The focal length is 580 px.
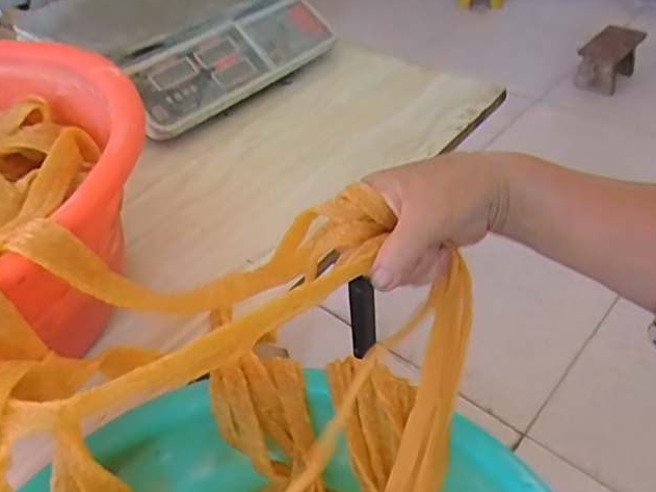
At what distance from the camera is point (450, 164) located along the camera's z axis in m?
0.357

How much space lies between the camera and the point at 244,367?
454 millimetres

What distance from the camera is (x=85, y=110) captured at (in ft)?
1.929

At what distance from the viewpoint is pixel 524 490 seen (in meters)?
0.397

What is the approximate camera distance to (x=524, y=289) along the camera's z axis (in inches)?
46.58

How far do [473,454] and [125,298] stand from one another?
266 mm

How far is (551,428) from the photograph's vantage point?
1.187 meters

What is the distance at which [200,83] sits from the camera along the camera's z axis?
79.5cm

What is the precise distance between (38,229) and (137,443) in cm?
18.2

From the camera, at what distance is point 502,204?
0.375 metres

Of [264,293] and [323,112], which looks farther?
[323,112]

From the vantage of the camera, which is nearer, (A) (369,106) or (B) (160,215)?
(B) (160,215)

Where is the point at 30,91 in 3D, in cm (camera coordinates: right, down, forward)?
(-29.7, -15.5, 60.1)

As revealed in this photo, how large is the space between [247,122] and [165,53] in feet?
0.457

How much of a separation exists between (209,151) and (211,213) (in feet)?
0.424

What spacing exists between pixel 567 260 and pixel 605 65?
2.192m

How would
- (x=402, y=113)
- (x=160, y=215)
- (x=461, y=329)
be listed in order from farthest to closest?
(x=402, y=113)
(x=160, y=215)
(x=461, y=329)

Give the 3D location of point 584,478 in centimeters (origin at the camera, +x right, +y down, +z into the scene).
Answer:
(49.2, 44.6, 110.3)

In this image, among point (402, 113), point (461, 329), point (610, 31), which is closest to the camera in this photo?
point (461, 329)

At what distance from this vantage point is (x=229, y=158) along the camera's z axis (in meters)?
0.738

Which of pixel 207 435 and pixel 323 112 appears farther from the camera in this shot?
pixel 323 112

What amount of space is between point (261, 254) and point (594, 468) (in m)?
0.891

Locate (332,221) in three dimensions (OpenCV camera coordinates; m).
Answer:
(0.003, -0.016, 0.370)
